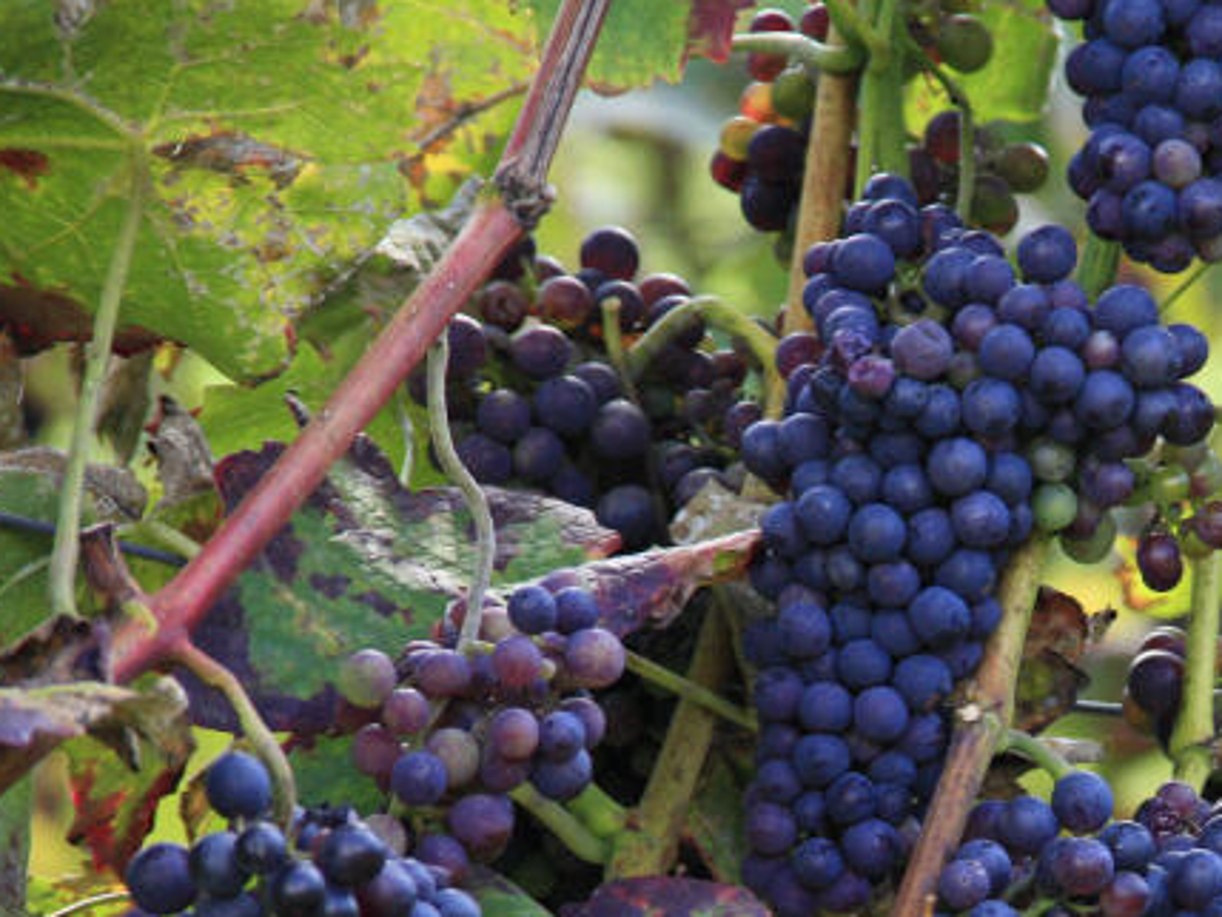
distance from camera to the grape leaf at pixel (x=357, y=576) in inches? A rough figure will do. approx. 30 inches
